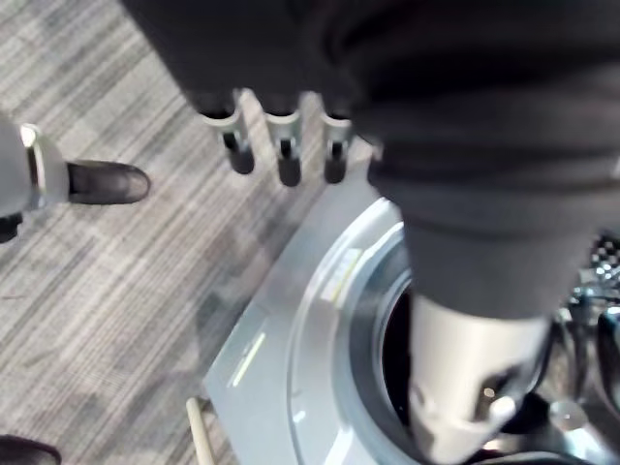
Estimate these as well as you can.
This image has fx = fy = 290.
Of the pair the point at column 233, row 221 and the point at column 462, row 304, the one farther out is the point at column 233, row 221.
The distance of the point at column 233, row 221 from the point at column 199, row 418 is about 36.0 centimetres.
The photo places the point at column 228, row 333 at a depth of 59.4 centimetres.
